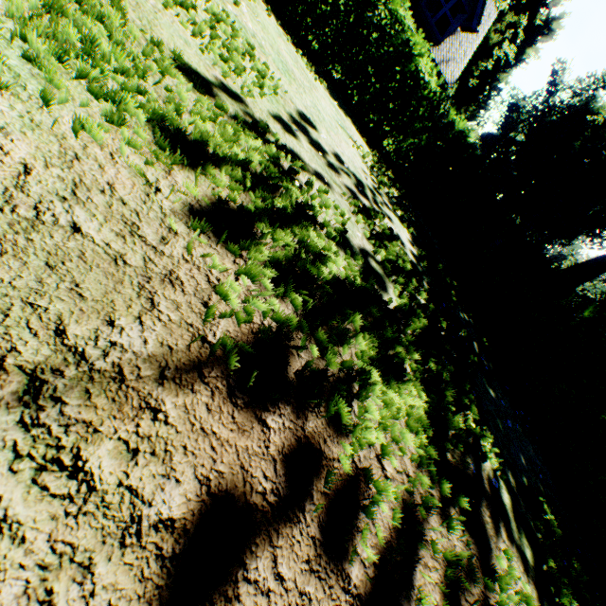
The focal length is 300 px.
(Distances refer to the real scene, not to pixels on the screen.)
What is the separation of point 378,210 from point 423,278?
1416 mm

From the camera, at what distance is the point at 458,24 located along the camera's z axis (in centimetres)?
1483

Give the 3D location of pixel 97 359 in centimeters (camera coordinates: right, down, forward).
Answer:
(-71, 19, 104)

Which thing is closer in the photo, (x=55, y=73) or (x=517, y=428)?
(x=55, y=73)

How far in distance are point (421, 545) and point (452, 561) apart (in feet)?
1.02

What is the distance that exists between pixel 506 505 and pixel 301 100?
5.93m

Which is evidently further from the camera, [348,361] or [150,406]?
[348,361]

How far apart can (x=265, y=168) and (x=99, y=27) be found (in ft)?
4.45

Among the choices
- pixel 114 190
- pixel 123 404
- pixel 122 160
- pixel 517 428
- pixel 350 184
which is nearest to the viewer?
pixel 123 404

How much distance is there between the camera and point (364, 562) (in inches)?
58.1

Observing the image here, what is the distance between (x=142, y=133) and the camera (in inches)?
67.9

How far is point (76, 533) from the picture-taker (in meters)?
0.81

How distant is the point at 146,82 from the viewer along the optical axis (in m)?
2.08

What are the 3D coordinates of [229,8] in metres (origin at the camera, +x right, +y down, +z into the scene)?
(-1.05, -4.21, 4.34)

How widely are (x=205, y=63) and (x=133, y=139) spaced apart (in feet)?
6.82

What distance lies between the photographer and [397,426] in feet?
6.83

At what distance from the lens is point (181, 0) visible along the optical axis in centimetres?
330

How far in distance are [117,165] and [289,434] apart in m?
1.61

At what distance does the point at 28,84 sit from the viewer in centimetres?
138

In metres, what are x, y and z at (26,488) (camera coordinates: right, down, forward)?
(-0.71, 0.47, 0.78)

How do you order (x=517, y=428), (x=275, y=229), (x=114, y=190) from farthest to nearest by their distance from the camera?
(x=517, y=428), (x=275, y=229), (x=114, y=190)

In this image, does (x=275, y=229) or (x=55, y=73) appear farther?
(x=275, y=229)

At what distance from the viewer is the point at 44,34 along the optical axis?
1.49 m
